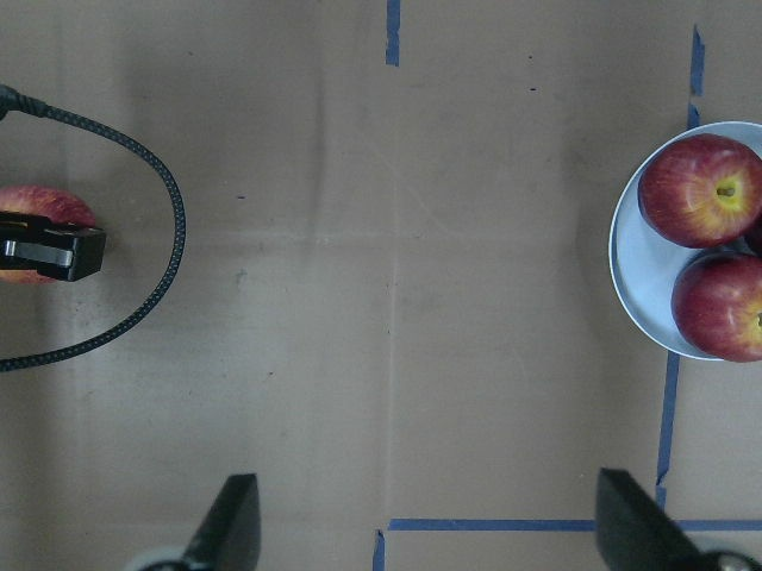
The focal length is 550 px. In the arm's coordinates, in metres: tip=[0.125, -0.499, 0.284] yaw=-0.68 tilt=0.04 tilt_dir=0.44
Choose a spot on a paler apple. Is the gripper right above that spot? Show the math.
Paler apple: pixel (718, 290)
Spot straight below the gripper: (394, 337)
Gap right in the image ≈ 0.227 m
Gap up in the image ≈ 0.037 m
Image right, in the arm's axes = (cos(yaw), sin(yaw)) = (cos(-0.68), sin(-0.68)) = (0.778, -0.629)
Image up, in the arm's axes = (-sin(yaw), cos(yaw)) = (0.629, 0.778)
Move = gap right × image right + gap up × image up = 0.227 × (0.778, -0.629) + 0.037 × (0.629, 0.778) = (0.200, -0.114) m
Target = tip + move = (0.125, -0.499) + (0.200, -0.114) = (0.325, -0.613) m
Length of the move = √(0.200² + (-0.114)²) = 0.230 m
Lined up (within 0.02 m)? 0.230 ≥ 0.02, so no
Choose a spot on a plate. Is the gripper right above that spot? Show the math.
Plate: pixel (647, 262)
Spot straight below the gripper: (394, 337)
Gap right in the image ≈ 0.200 m
Gap up in the image ≈ 0.056 m
Image right, in the arm's axes = (cos(yaw), sin(yaw)) = (cos(-0.68), sin(-0.68)) = (0.778, -0.629)
Image up, in the arm's axes = (-sin(yaw), cos(yaw)) = (0.629, 0.778)
Move = gap right × image right + gap up × image up = 0.200 × (0.778, -0.629) + 0.056 × (0.629, 0.778) = (0.191, -0.082) m
Target = tip + move = (0.125, -0.499) + (0.191, -0.082) = (0.316, -0.581) m
Length of the move = √(0.191² + (-0.082)²) = 0.208 m
Lined up (within 0.02 m)? 0.208 ≥ 0.02, so no
